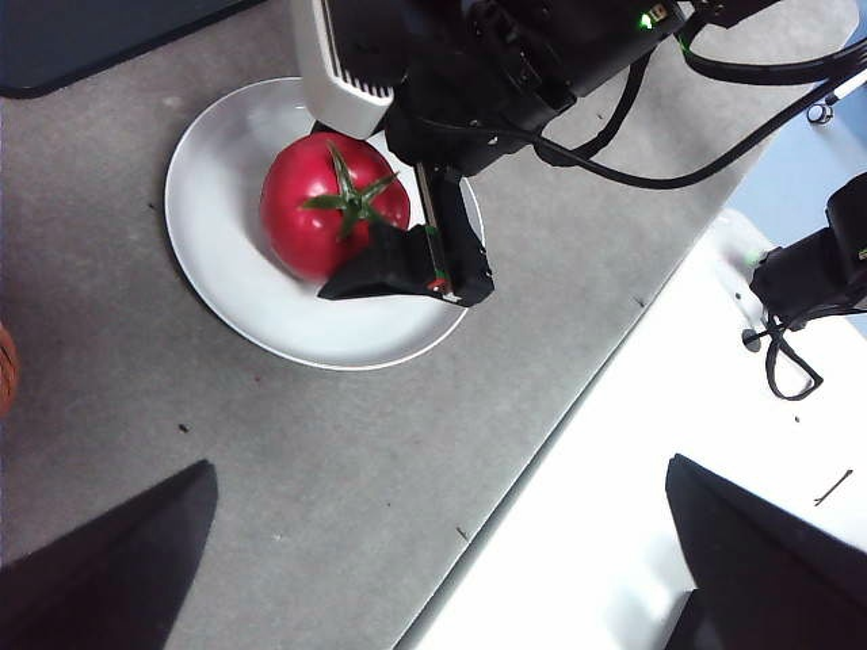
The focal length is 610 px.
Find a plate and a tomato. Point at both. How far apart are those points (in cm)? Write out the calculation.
Plate: pixel (224, 156), depth ≈ 35.6 cm
Tomato: pixel (329, 183), depth ≈ 31.4 cm
Difference across the image ≈ 7.3 cm
Depth difference = 35.6 - 31.4 = 4.2 cm
Total distance = √(difference across the image² + depth difference²) = √(7.3² + 4.2²) = 8.4 cm
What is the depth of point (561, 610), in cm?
35.7
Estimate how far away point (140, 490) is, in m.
0.291
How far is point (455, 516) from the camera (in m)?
0.350
